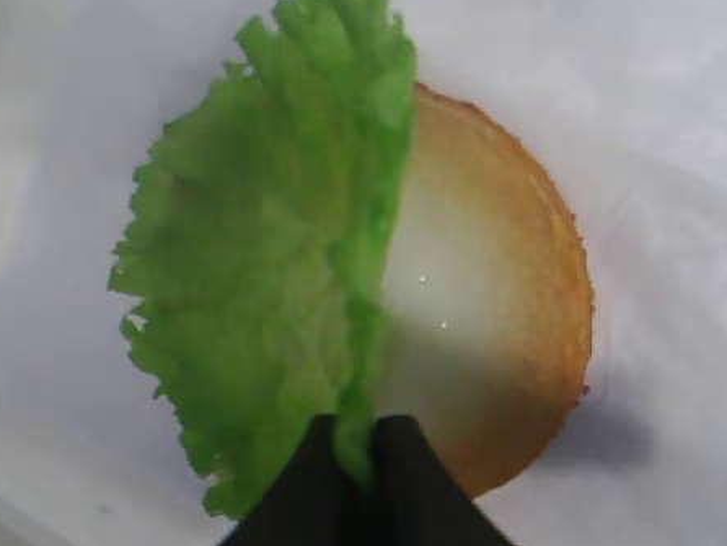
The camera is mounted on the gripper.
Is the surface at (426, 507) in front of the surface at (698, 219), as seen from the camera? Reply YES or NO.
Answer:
YES
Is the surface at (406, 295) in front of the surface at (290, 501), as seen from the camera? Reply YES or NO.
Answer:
NO
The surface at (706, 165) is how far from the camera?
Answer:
About 15.6 cm.
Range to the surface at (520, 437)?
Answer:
About 15.7 cm.
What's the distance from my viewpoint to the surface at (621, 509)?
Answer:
That's 17.0 cm.
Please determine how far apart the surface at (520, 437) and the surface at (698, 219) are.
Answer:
Roughly 5.6 cm in a straight line.
